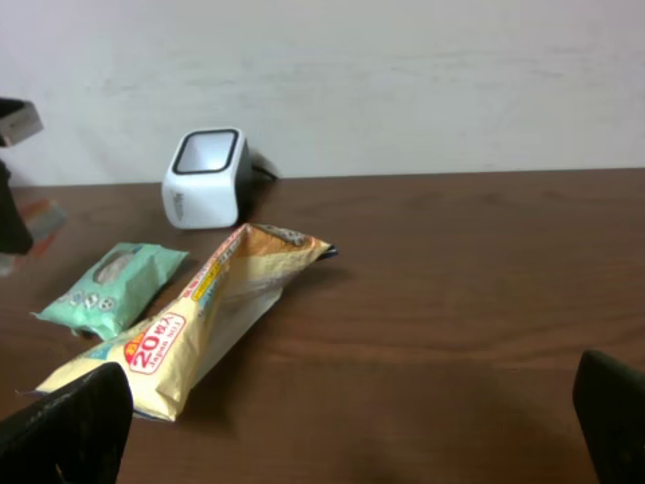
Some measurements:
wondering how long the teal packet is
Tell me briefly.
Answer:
Maybe 10.2cm.
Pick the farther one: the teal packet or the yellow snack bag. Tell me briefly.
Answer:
The teal packet is farther.
